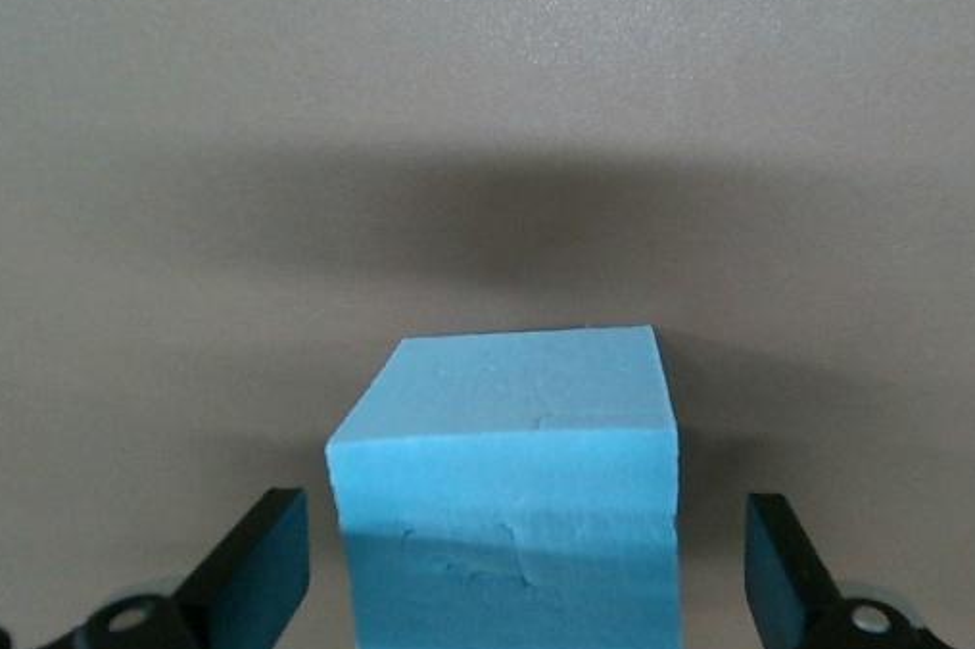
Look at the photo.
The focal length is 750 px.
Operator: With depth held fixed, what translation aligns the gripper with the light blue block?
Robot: 0.2 cm left and 2.4 cm up to line up with the light blue block.
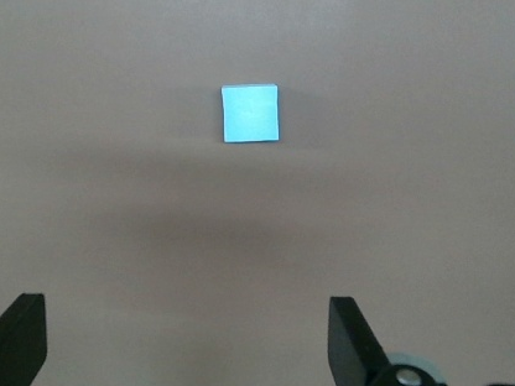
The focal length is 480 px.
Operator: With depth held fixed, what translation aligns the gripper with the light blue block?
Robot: 4.3 cm right and 5.3 cm up to line up with the light blue block.
